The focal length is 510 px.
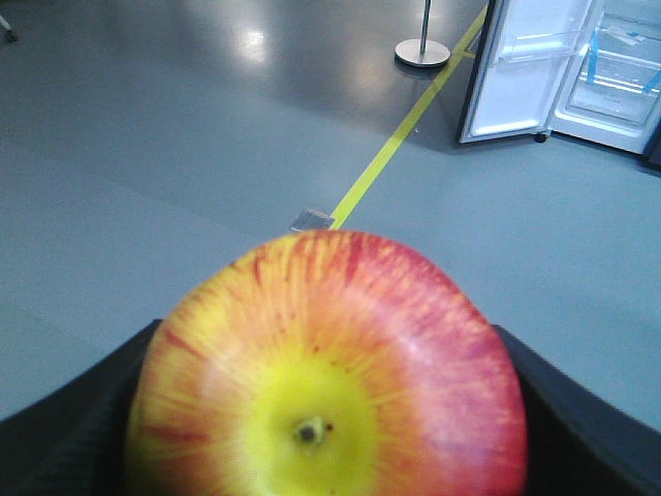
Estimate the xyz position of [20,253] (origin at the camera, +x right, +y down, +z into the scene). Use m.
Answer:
(-0.948, 0.066, 1.592)

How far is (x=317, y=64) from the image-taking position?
100.29 inches

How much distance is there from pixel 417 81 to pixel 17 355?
195.7cm

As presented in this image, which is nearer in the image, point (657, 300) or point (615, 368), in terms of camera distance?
point (615, 368)

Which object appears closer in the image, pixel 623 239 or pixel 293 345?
pixel 293 345

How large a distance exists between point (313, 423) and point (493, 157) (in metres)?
2.050

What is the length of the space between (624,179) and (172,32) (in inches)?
90.16

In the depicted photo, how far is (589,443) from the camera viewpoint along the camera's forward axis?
7.5cm

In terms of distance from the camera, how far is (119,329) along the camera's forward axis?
140.0 centimetres

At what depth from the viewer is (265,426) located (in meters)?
0.085

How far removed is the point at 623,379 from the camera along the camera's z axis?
1329 millimetres

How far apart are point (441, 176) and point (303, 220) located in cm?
56.7

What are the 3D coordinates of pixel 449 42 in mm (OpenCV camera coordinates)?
(652, -1016, 2755)

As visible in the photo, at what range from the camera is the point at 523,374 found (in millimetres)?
96

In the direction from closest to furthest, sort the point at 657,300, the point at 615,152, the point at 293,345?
the point at 293,345, the point at 657,300, the point at 615,152

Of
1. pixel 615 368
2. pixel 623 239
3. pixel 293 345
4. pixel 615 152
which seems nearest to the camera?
pixel 293 345

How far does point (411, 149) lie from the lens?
203.4 cm

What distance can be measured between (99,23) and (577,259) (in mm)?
2660

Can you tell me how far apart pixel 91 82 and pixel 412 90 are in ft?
4.847

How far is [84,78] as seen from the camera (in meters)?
2.389

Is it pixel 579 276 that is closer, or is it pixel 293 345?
pixel 293 345

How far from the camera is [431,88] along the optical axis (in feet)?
7.860

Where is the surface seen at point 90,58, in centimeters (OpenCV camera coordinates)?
(-116.5, -85.3, 253.3)
